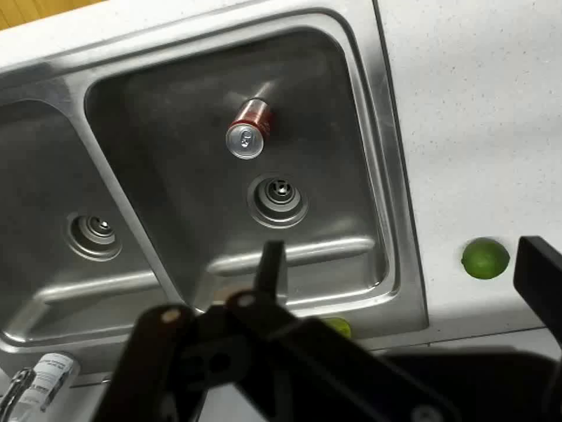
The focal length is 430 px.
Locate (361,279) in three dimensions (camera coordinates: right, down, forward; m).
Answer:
(0.135, 0.115, 0.710)

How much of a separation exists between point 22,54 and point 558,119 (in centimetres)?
66.6

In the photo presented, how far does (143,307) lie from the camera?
2.780 ft

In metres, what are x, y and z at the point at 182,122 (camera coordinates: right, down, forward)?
(-0.157, -0.143, 0.711)

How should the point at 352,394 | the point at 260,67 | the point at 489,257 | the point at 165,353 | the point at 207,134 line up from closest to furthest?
the point at 352,394, the point at 165,353, the point at 489,257, the point at 260,67, the point at 207,134

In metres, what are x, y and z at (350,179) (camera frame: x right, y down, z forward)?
(0.119, -0.053, 0.721)

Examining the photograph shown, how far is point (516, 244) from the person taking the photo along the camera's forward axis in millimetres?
597

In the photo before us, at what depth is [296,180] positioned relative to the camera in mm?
739

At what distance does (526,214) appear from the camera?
1.881 ft

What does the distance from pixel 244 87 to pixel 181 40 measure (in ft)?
0.529

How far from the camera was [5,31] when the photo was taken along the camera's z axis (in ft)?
1.796

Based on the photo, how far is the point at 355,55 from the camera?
0.502 meters

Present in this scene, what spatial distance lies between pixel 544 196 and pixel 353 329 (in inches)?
14.13

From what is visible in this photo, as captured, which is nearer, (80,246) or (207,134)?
(207,134)

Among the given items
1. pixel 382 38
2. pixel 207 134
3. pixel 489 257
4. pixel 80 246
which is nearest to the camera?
pixel 382 38

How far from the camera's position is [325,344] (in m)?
0.091

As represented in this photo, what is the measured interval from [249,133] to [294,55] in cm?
13.6

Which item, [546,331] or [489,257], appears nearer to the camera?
[489,257]

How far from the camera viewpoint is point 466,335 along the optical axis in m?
0.700

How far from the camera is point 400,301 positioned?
67.4cm

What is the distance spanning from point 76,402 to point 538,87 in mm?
947

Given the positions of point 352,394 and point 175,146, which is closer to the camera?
point 352,394

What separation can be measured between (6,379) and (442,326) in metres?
0.885
